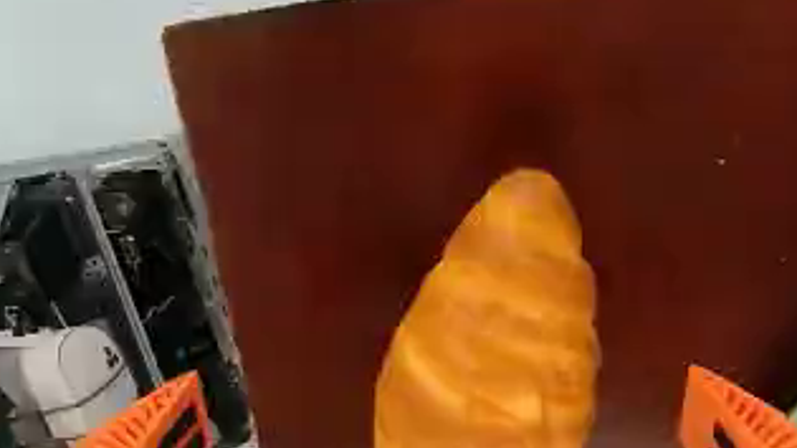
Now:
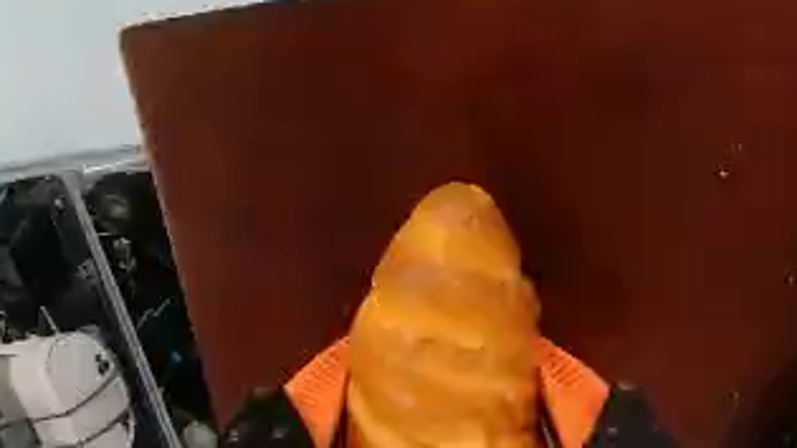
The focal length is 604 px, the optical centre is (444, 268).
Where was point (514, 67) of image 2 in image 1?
[532, 63]
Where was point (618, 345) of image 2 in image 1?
[615, 316]
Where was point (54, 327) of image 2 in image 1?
[63, 321]
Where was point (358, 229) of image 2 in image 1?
[385, 213]
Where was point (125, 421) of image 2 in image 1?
hidden
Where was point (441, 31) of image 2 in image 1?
[465, 30]
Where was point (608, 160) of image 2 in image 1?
[617, 149]
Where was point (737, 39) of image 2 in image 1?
[736, 38]
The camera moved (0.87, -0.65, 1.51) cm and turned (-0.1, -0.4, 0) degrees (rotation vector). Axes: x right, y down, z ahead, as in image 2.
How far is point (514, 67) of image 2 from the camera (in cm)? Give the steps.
In image 1: (532, 63)
Lens distortion: small
Without the rotation = (532, 63) rotated by (0.1, 0.4, 0) degrees = (536, 62)
Disparity in x = 536 - 514 = 22 px
Pixels from centre = 536 - 444 = 92 px
Depth = (focal length × move right - pixels from centre × move ahead) / disparity = (604 × 0.87 - 92 × 1.51) / 22 = (525.48 - 138.92) / 22 = 386.56 / 22 = 17.6 cm
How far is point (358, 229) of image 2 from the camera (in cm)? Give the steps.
In image 1: (385, 213)
Lens distortion: small
Without the rotation = (385, 213) rotated by (0.1, 0.4, 0) degrees = (389, 212)
Disparity in x = 389 - 358 = 31 px
Pixels from centre = 389 - 444 = -55 px
Depth = (focal length × move right - pixels from centre × move ahead) / disparity = (604 × 0.87 - (-55) × 1.51) / 31 = (525.48 - (-83.05)) / 31 = 608.53 / 31 = 19.6 cm
